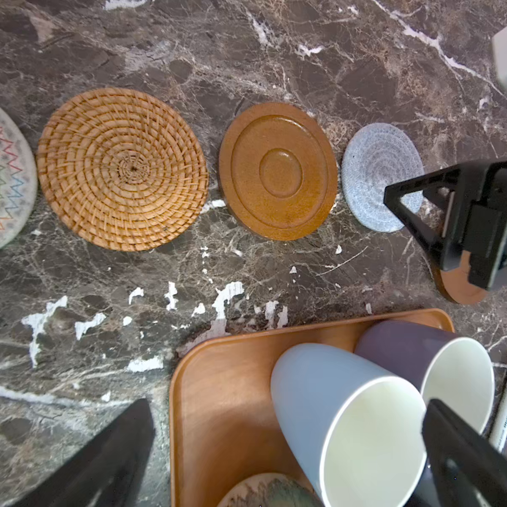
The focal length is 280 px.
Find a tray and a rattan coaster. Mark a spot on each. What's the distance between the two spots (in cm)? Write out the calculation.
Tray: pixel (226, 439), depth ≈ 23.5 cm
Rattan coaster: pixel (119, 155), depth ≈ 19.9 cm
Difference in the image plane ≈ 21.8 cm
Depth difference = 23.5 − 19.9 = 3.6 cm
Distance = √(difference in the image plane² + depth difference²) = √(21.8² + 3.6²) = 22.1 cm
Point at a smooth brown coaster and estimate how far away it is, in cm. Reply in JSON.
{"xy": [277, 159], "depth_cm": 24.5}
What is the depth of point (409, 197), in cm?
30.7
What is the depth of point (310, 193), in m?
0.26
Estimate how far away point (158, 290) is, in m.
0.22
